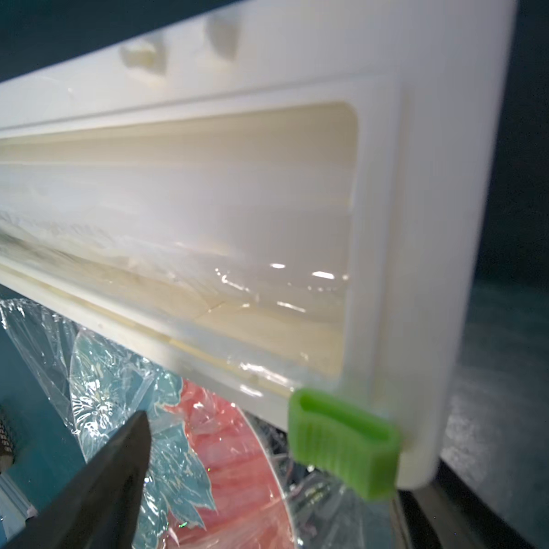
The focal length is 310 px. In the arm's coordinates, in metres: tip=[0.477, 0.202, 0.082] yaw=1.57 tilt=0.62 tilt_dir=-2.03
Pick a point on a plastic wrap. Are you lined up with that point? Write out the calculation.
Plastic wrap: at (227, 490)
Where the gripper would land, going straight down: (333, 348)
Offset right in the picture ≈ -0.063 m
Offset up in the picture ≈ -0.109 m
Picture right, in the arm's axes = (cos(yaw), sin(yaw)) = (cos(1.57), sin(1.57)) = (0.001, 1.000)
Picture up, in the arm's axes = (-sin(yaw), cos(yaw)) = (-1.000, 0.001)
Move = offset right × picture right + offset up × picture up = -0.063 × (0.001, 1.000) + (-0.109) × (-1.000, 0.001) = (0.109, -0.063) m
New position = tip + move = (0.477, 0.202) + (0.109, -0.063) = (0.586, 0.139) m
Length of the move = √(0.109² + (-0.063)²) = 0.126 m
Lined up (within 0.02 m)? 0.126 ≥ 0.02, so no
